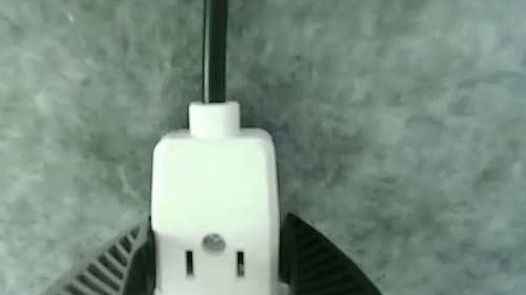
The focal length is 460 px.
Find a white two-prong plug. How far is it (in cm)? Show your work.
Location: (214, 170)
Edge pixels: (151, 219), (278, 219)
Size in the image = 278 − 151 = 127 px
Real size ≈ 3.0 cm
Depth = focal length × real size ÷ size in the image = 460 × 3.0 ÷ 127 = 10.9 cm
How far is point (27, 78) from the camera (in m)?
0.118
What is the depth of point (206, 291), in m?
0.112
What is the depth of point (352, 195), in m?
0.132
